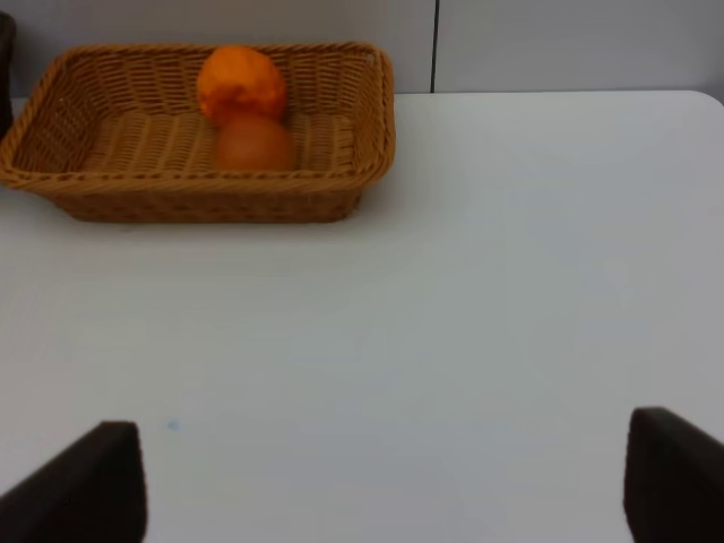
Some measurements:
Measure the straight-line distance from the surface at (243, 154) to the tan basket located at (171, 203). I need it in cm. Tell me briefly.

Close to 6.6 cm.

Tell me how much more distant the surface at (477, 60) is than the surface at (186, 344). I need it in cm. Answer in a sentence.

My estimate is 18.3 cm.

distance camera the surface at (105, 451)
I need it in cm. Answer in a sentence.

I'd estimate 10.5 cm.

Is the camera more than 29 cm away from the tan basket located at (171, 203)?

Yes.

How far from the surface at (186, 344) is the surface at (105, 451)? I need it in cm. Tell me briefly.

~37.8 cm

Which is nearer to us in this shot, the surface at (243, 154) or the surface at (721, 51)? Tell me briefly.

The surface at (243, 154), I think.

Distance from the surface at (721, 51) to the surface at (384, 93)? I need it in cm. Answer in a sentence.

It comes to 33.4 cm.

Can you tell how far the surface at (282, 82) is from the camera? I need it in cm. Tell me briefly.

Somewhere near 59.1 cm.

